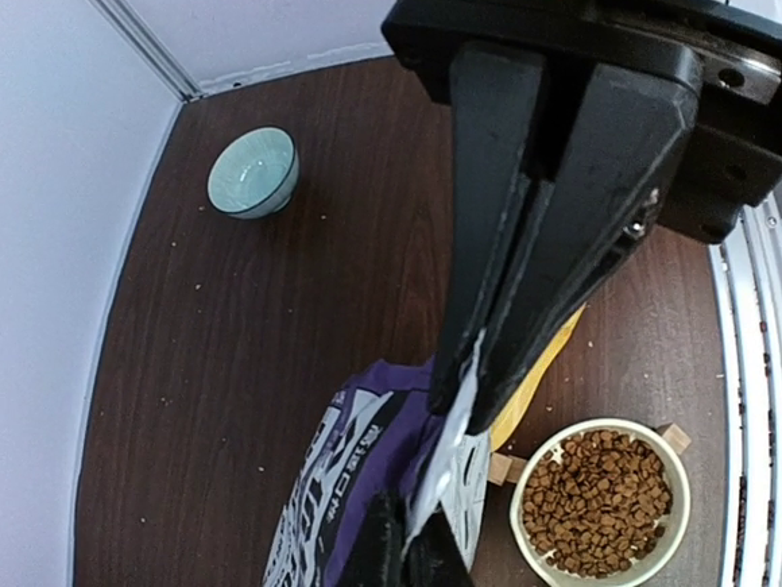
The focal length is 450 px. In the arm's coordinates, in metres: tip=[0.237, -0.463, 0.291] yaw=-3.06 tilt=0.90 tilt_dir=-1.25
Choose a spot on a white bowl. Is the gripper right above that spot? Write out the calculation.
White bowl: pixel (674, 522)
Where the gripper would land: (405, 511)
Offset right in the picture ≈ 0.129 m
Offset up in the picture ≈ -0.041 m
Picture right, in the arm's axes = (cos(yaw), sin(yaw)) = (cos(-3.06), sin(-3.06)) = (-0.997, -0.082)
Picture up, in the arm's axes = (-sin(yaw), cos(yaw)) = (0.082, -0.997)
Move = offset right · picture right + offset up · picture up = 0.129 · (-0.997, -0.082) + (-0.041) · (0.082, -0.997) = (-0.132, 0.030) m
Goal = tip + move = (0.237, -0.463) + (-0.132, 0.030) = (0.105, -0.433) m
Length of the move = √((-0.132)² + 0.030²) = 0.135 m
Lined up (within 0.02 m)? 0.135 ≥ 0.02, so no
